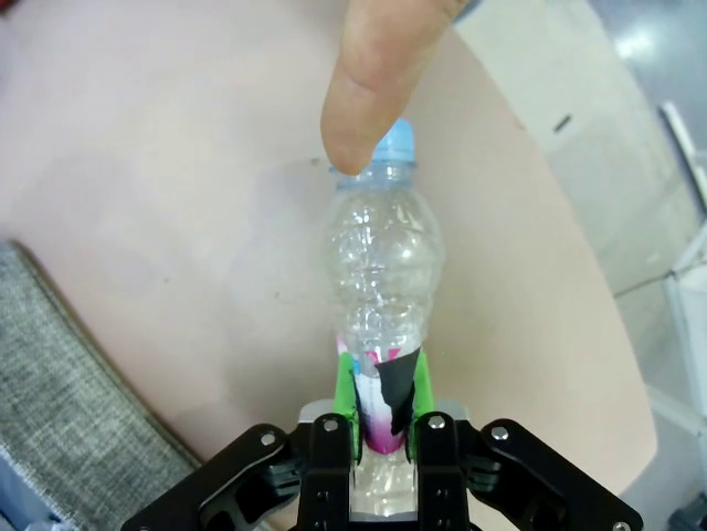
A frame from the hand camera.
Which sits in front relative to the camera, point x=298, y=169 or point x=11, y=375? point x=11, y=375
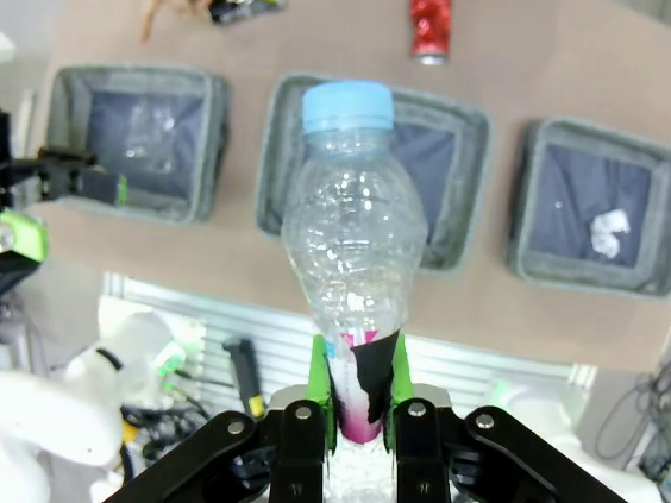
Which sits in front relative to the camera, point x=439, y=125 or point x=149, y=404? point x=439, y=125
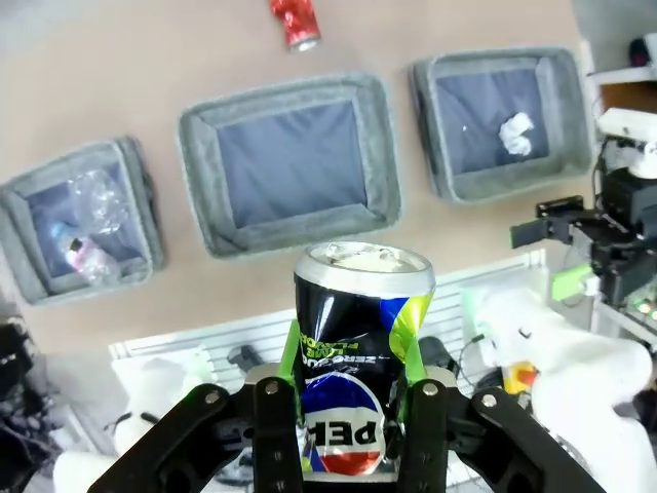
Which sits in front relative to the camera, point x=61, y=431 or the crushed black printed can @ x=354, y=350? crushed black printed can @ x=354, y=350
